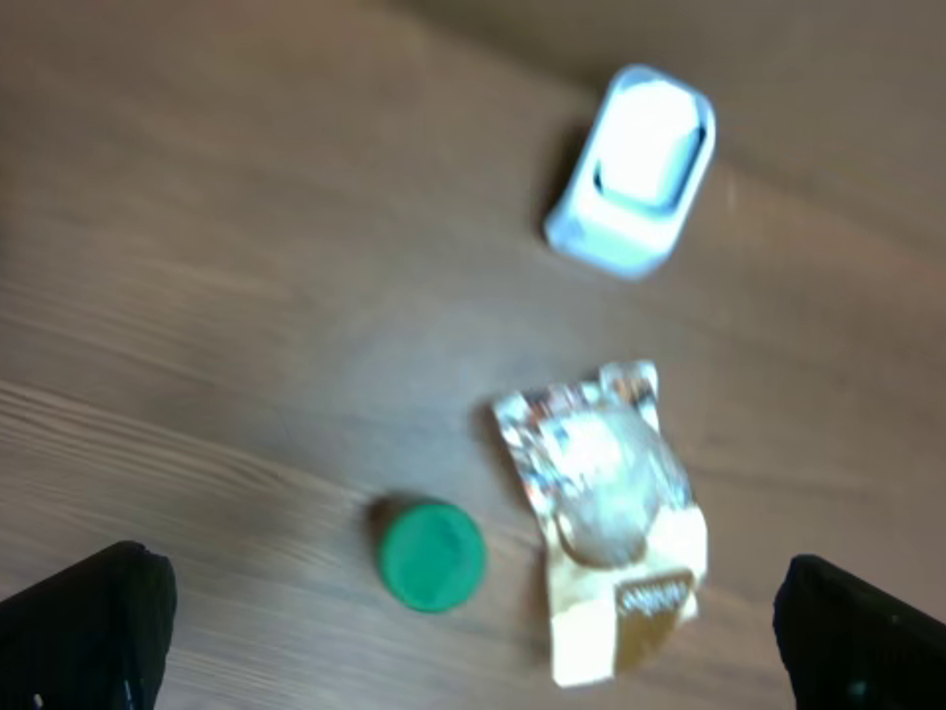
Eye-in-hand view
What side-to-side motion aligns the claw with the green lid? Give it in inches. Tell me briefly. About 0.8 inches to the left.
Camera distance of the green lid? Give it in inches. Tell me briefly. Around 15.4 inches.
